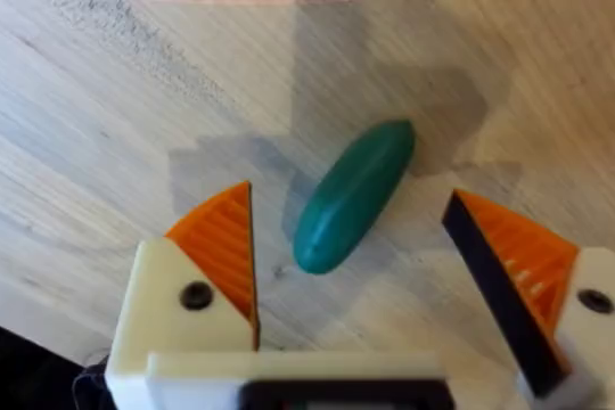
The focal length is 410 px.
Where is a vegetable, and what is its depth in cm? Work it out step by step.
Position in the image: (354, 196)
Edges: (326, 173), (379, 213)
Span in pixels = √((379 − 326)² + (213 − 173)²) = 66 px
Actual span ≈ 3.2 cm
Depth = focal length × actual span ÷ span in pixels = 410 × 3.2 ÷ 66 = 19.9 cm
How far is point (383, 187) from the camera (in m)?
0.20
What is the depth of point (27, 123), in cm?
20.9
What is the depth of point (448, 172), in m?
0.21
